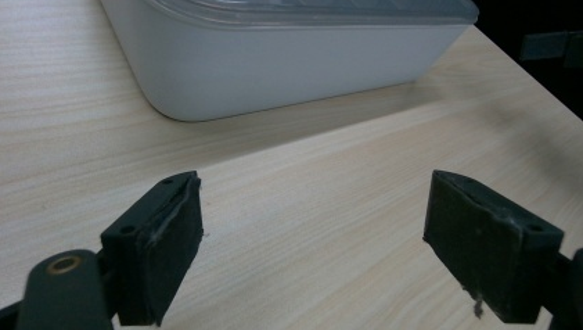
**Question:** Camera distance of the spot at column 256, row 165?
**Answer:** 20 cm or so.

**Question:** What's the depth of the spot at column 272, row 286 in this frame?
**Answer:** The depth is 16 cm.

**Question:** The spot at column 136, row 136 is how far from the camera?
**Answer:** 18 cm or so.

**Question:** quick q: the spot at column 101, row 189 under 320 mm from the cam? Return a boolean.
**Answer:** True

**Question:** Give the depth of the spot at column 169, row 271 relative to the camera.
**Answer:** Looks like 7 cm.

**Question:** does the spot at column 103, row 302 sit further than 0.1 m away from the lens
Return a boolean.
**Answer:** False

